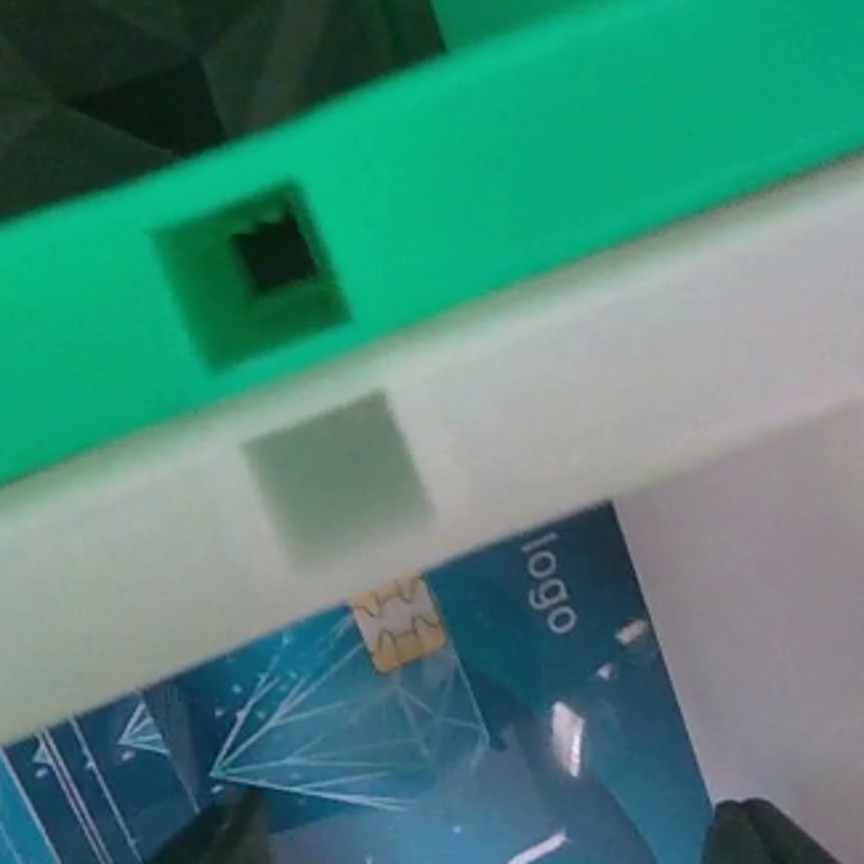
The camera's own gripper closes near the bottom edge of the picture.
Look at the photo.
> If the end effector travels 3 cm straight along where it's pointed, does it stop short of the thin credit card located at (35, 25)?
yes
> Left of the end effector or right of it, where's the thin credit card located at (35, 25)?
left
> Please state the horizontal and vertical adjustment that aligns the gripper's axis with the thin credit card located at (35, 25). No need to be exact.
left by 5 cm, then up by 7 cm
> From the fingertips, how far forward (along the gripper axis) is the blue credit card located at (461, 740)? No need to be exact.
roughly 2 cm
